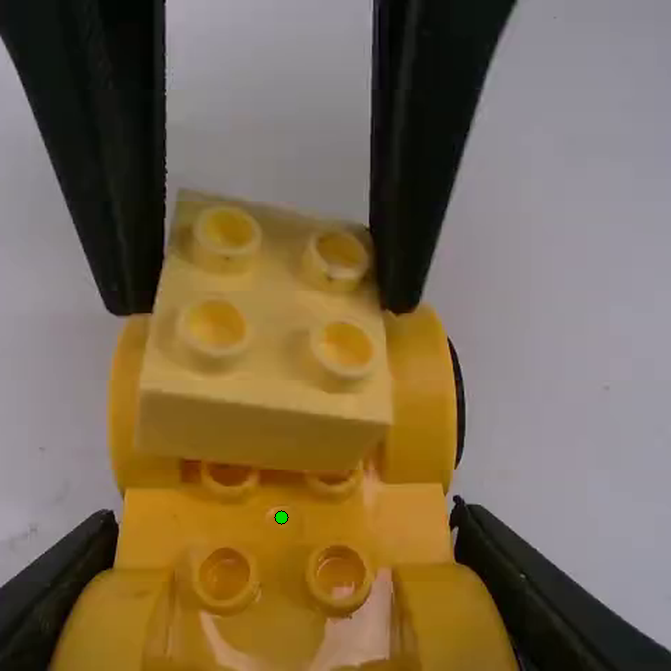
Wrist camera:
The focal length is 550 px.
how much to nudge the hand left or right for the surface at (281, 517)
From here, 0.1 centimetres left.
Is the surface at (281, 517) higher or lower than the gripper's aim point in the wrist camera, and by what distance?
A correction of 1.2 centimetres up.
